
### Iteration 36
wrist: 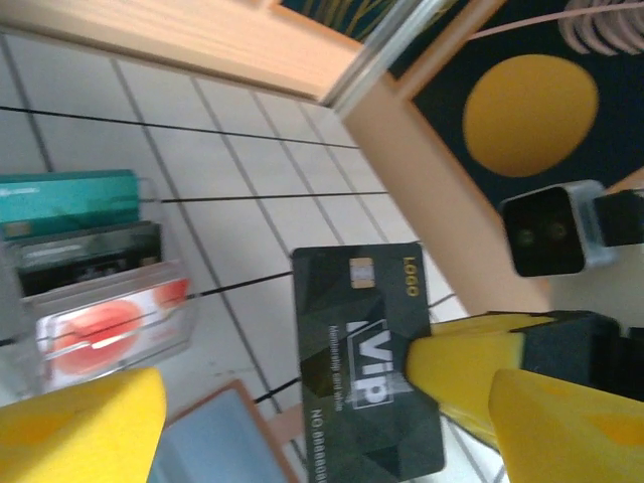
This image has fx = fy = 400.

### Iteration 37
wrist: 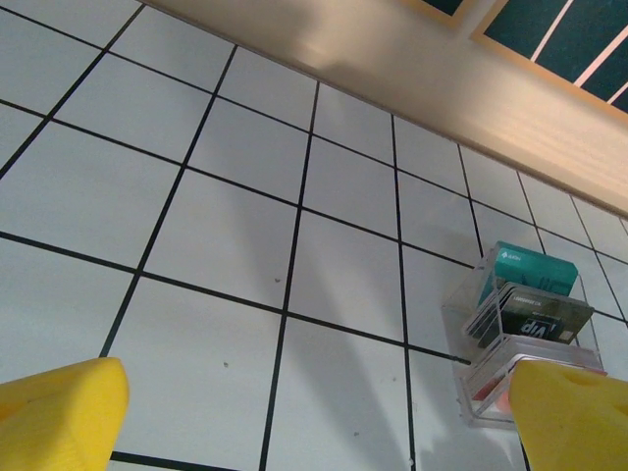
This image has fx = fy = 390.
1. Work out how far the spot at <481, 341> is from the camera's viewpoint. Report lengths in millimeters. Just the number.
292
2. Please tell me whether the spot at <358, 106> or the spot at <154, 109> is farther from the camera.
spot at <358, 106>
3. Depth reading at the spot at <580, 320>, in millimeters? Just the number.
307
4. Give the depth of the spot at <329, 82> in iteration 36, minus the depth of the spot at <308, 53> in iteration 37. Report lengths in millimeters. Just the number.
275
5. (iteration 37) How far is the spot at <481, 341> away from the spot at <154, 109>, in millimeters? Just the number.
324
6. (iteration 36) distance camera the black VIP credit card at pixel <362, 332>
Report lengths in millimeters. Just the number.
143
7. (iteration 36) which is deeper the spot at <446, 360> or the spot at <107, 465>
spot at <446, 360>
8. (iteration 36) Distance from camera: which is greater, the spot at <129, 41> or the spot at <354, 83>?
spot at <354, 83>
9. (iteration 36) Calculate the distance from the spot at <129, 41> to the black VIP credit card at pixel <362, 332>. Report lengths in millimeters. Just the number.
493
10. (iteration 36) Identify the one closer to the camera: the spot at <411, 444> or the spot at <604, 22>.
spot at <411, 444>
